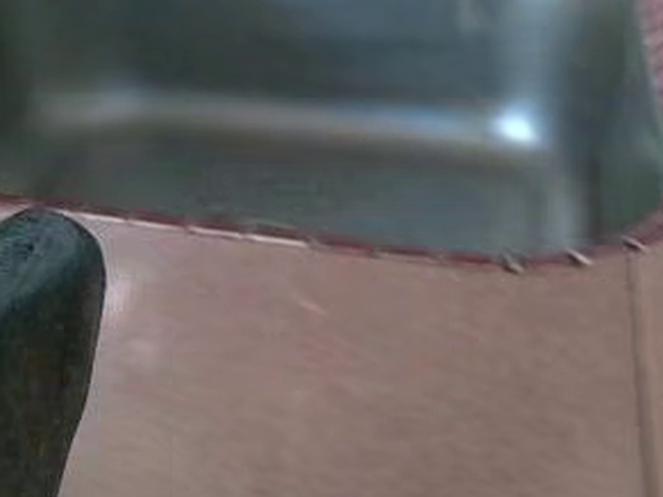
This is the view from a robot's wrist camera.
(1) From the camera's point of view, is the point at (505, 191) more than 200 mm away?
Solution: Yes
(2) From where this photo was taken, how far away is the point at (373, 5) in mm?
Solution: Along the camera's viewing axis, the point at (373, 5) is 575 mm out.
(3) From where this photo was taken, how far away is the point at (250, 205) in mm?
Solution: From the viewpoint of this photo, the point at (250, 205) is 583 mm away.
